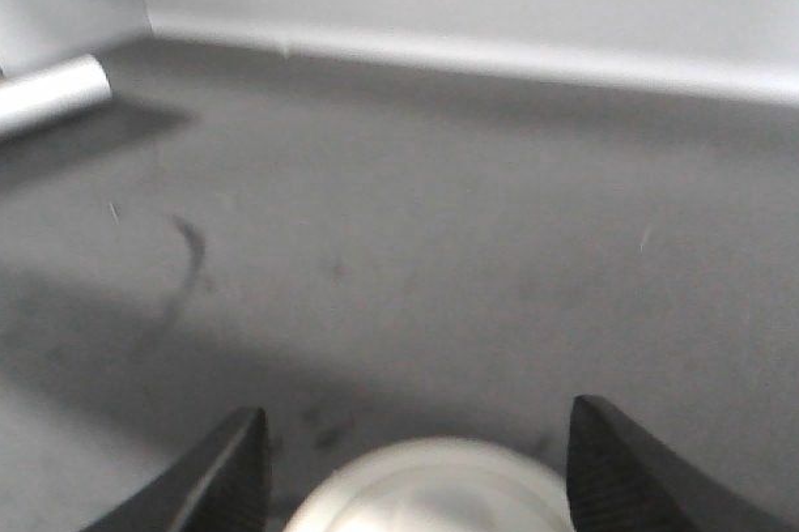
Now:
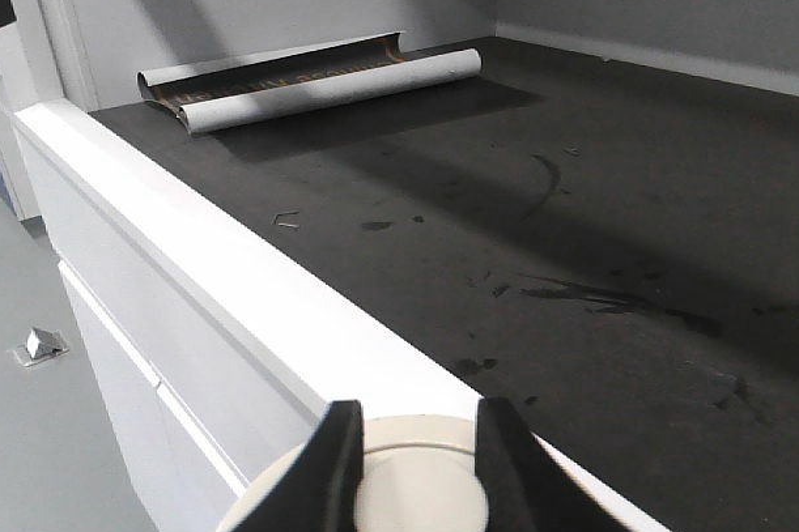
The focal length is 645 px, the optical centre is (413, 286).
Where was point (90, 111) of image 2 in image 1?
out of view
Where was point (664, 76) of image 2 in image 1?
[353, 63]
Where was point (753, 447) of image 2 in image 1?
out of view
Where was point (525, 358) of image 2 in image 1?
out of view
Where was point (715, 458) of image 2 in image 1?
out of view
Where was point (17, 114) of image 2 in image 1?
out of view
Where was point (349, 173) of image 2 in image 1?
out of view
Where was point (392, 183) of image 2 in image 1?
out of view
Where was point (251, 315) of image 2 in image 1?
out of view
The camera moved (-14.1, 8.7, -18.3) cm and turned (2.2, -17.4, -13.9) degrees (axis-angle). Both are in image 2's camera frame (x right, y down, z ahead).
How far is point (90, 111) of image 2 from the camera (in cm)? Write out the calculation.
In image 1: out of view, so can't triangulate
Depth ≈ 82.5 cm
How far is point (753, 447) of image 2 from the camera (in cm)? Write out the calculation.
In image 1: out of view, so can't triangulate
Depth ≈ 33.0 cm
